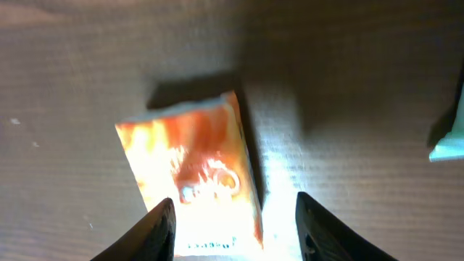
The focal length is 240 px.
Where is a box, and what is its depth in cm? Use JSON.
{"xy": [193, 174], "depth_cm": 9.8}
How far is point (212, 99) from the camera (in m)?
0.12
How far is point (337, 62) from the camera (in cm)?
10.0
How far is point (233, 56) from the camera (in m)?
0.11
